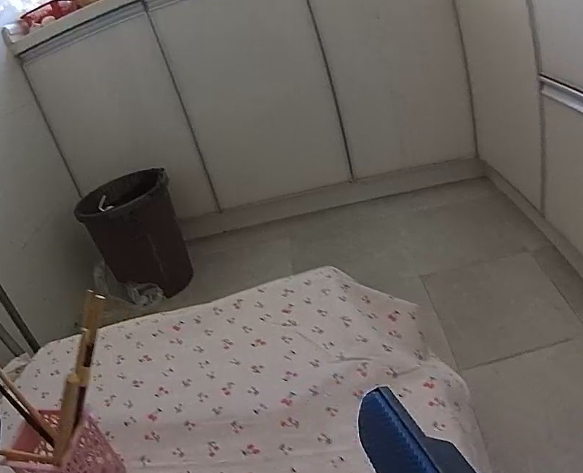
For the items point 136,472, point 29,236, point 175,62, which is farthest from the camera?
point 175,62

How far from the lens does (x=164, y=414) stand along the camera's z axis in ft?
1.497

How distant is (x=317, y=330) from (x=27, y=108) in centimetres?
103.1

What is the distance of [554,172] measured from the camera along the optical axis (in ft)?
2.786

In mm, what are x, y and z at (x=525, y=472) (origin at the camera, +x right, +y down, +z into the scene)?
(380, 335, 547)

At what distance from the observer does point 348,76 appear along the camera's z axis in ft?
3.781

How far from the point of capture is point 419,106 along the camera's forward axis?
1205 millimetres

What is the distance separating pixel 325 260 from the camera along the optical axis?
1153 mm

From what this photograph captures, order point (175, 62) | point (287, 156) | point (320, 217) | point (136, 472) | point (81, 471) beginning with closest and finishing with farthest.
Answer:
point (81, 471) → point (136, 472) → point (175, 62) → point (287, 156) → point (320, 217)

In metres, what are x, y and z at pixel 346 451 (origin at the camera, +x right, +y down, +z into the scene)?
(0.061, 0.199, 0.389)

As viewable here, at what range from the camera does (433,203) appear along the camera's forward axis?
128.3 cm

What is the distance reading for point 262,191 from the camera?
1.309 metres

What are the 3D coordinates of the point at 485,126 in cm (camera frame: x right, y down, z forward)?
(56.3, -30.9, 116.4)

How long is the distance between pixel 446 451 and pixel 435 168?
1.314 metres

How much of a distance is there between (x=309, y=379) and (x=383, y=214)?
2.930 feet

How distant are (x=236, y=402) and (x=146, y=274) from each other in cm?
70.8

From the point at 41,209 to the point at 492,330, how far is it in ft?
3.641

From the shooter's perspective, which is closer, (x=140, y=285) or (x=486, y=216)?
(x=140, y=285)

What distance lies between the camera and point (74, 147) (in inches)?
46.83

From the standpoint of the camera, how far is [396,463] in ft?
0.299

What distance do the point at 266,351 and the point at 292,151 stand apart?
2.706 ft

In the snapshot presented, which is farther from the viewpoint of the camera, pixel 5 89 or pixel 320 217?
pixel 320 217

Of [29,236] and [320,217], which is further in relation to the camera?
[320,217]
